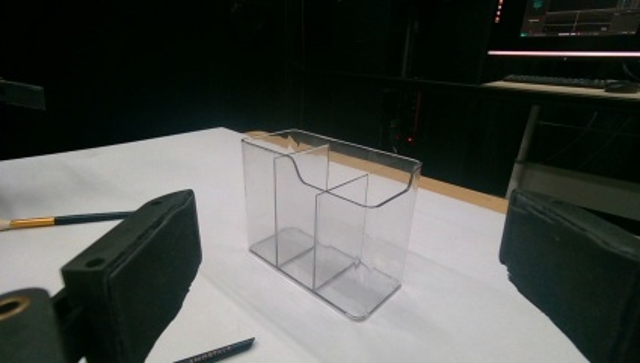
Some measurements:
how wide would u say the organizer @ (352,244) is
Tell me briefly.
Width-wise, the organizer @ (352,244) comes in at 5.2 inches.

